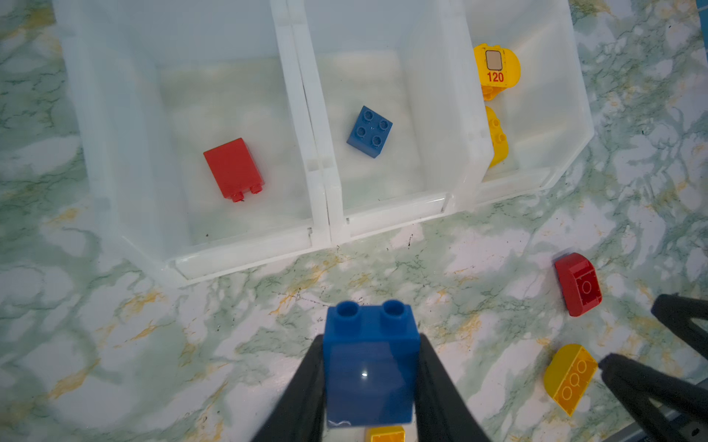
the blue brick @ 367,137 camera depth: 23 cm
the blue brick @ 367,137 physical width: 3 cm
